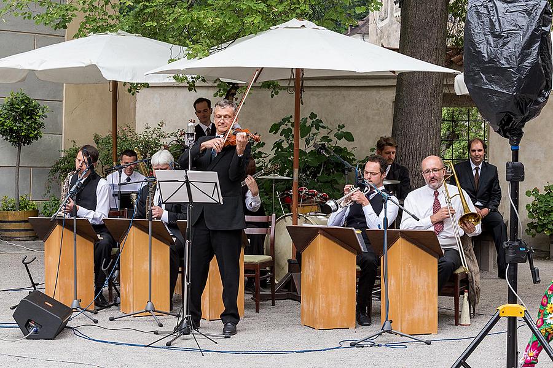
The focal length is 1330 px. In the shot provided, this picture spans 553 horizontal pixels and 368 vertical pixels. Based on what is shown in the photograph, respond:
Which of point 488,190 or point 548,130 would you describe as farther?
point 548,130

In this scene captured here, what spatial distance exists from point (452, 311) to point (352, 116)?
8657 millimetres

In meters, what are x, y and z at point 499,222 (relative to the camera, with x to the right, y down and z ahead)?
(2.72, 0.47, 16.24)

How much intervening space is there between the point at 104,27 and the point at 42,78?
3.29ft

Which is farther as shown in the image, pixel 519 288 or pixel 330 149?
pixel 330 149

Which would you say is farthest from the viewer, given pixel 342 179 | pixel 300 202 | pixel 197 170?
pixel 342 179

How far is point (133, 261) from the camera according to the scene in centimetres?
1178

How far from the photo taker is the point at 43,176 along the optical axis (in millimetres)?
21714

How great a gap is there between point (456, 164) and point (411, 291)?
20.6 feet

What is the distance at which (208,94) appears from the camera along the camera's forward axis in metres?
21.3

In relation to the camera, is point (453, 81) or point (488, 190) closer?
point (488, 190)

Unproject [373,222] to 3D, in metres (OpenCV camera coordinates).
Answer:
(0.84, 0.33, 11.48)

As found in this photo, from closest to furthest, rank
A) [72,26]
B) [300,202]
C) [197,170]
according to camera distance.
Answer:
1. [197,170]
2. [300,202]
3. [72,26]

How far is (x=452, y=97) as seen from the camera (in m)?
21.9

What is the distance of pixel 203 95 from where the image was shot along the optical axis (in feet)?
69.7

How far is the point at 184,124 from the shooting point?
21.4 m

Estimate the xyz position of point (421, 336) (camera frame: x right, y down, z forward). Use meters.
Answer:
(1.15, 1.21, 10.54)

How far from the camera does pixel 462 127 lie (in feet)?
77.4

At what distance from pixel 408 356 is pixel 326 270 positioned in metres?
1.74

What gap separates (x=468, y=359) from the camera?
923 centimetres

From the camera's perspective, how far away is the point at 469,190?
16.2 meters

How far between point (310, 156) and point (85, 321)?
7374mm

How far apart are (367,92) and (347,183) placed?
3178 mm
